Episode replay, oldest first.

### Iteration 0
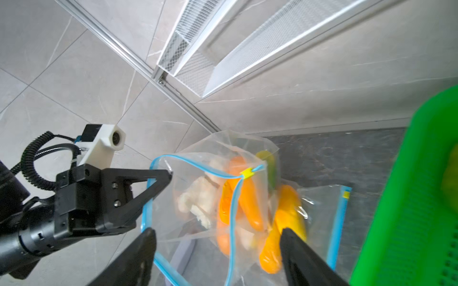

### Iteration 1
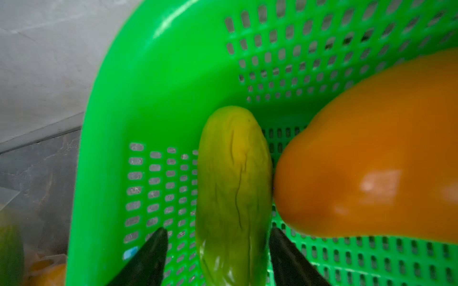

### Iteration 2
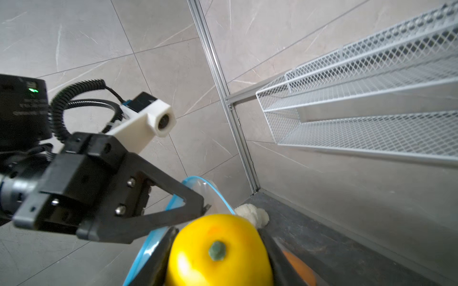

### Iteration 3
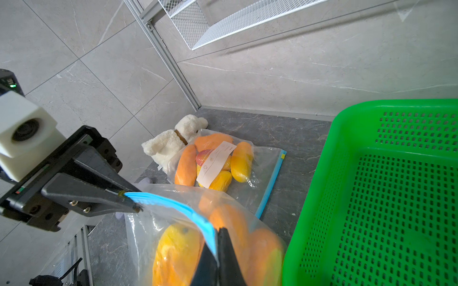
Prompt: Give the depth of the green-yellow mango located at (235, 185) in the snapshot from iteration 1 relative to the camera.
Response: 8 centimetres

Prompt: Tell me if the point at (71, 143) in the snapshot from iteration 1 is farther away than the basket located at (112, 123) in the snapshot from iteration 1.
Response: yes

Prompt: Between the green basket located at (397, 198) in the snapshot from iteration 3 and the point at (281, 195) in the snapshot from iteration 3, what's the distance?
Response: 19 centimetres

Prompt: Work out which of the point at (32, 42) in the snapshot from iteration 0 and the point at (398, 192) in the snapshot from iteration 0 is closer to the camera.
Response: the point at (398, 192) in the snapshot from iteration 0

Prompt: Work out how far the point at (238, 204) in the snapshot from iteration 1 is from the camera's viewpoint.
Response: 8 centimetres

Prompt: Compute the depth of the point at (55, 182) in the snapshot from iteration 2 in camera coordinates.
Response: 10 centimetres

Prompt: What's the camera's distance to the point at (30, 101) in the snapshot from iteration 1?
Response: 20 centimetres

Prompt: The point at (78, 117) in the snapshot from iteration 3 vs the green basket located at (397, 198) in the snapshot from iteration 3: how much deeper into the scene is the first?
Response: 33 centimetres

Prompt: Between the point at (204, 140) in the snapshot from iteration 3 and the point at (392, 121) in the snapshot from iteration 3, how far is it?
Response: 43 centimetres

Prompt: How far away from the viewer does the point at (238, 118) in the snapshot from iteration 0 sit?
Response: 65 centimetres

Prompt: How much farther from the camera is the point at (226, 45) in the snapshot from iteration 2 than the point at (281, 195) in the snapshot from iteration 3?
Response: 22 centimetres

